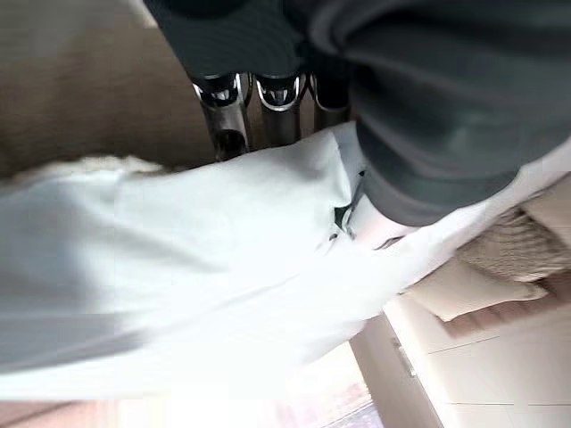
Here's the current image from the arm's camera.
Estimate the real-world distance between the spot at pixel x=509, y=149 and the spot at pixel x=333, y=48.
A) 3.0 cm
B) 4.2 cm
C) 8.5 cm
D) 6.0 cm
D
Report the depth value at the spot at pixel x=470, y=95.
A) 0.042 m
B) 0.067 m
B
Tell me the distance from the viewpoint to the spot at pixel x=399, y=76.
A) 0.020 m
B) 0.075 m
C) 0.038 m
B
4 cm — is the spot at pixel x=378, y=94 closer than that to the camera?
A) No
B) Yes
A
